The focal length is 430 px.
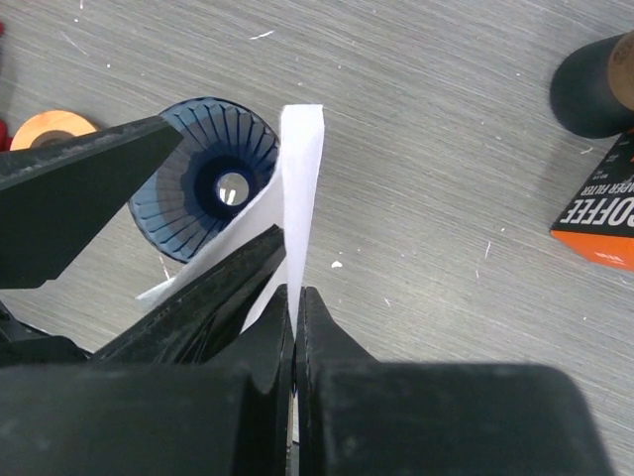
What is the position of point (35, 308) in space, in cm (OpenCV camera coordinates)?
(-30.2, 7.6, 44.6)

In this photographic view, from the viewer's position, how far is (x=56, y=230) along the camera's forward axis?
0.134 m

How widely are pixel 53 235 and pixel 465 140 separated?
39.0 centimetres

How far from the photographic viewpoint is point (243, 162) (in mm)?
299

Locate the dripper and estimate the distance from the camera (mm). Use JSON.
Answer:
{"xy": [205, 178], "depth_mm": 299}

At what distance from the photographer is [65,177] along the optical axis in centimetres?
12.1

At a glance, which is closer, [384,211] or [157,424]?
[157,424]

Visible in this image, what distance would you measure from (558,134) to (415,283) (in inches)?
8.04

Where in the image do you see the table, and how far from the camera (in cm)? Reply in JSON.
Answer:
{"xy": [444, 119], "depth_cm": 43.1}

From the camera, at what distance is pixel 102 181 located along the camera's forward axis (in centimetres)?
13.4

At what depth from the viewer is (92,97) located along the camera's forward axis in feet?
1.416

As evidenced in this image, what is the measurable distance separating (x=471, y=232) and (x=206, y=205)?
0.893 feet

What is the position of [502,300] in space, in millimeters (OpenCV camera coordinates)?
(190, 64, 442)

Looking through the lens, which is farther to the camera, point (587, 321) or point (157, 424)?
point (587, 321)

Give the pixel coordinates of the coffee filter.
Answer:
(302, 169)

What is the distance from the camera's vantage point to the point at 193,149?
27.2 centimetres

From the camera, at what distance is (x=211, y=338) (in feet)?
0.386

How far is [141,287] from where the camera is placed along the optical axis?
0.444 m

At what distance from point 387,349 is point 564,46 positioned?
34.9 cm
